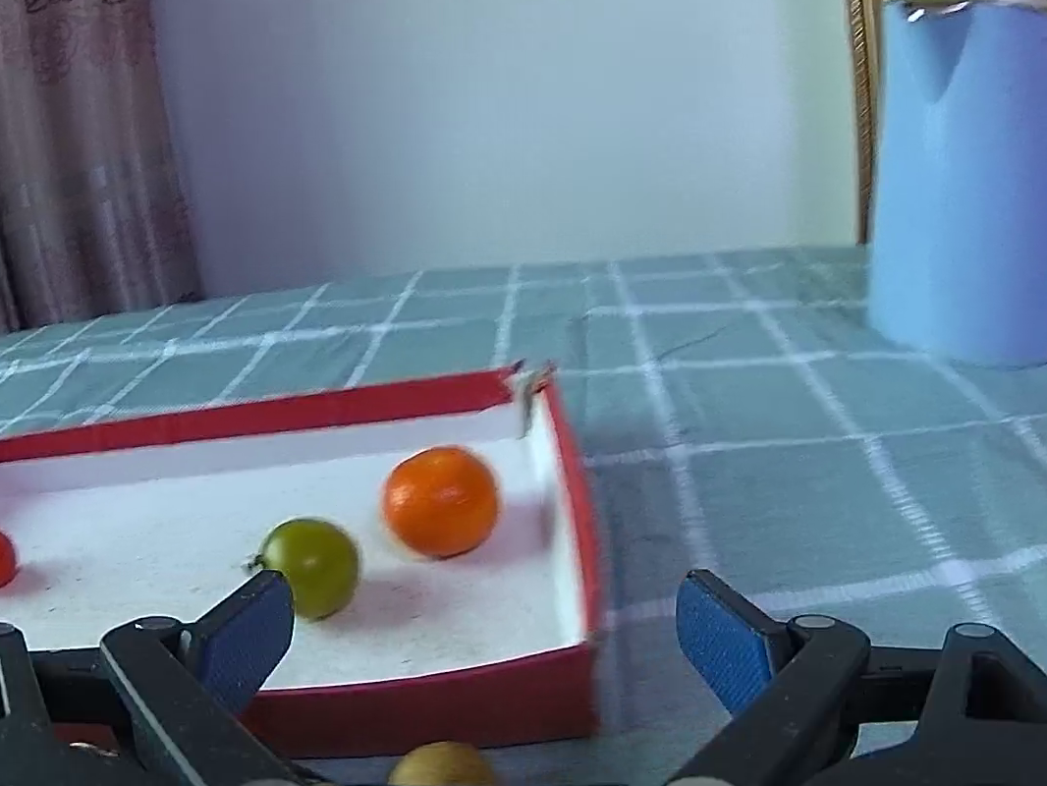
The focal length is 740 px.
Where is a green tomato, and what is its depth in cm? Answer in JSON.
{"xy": [310, 551], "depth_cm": 23.5}
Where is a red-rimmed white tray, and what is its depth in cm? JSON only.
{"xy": [141, 516], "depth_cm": 31.5}
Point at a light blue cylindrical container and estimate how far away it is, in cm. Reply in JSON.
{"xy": [971, 201], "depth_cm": 35.1}
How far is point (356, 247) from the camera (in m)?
1.272
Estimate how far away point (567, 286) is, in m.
0.592
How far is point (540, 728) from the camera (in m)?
0.183
